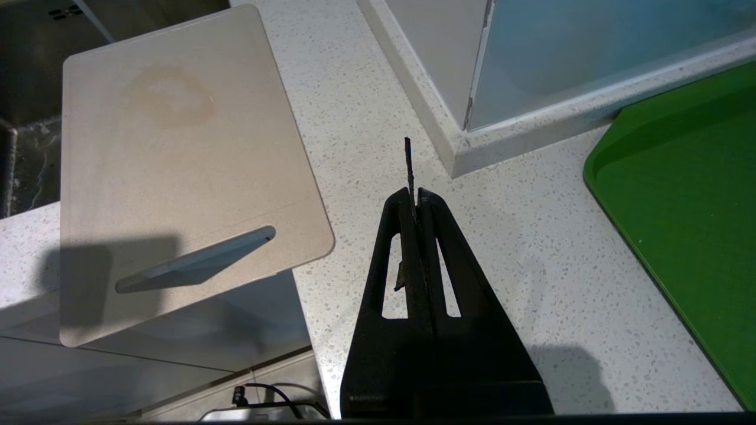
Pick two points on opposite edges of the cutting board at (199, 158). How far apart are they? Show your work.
True size ~ 24.7 cm
Edge pixels: (61, 205), (296, 127)
Size in the image = sqrt((296 - 61)**2 + (205 - 127)**2) = 248 px
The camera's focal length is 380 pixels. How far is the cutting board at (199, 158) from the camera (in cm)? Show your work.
Distance from the camera = focal length * true size / size in the image = 380 * 24.7 / 248 = 37.8 cm
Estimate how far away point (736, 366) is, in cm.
28.6
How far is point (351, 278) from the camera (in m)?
0.339
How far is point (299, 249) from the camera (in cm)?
35.1
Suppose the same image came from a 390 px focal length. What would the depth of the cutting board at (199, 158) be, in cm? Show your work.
Distance from the camera = focal length * true size / size in the image = 390 * 24.7 / 248 = 38.8 cm
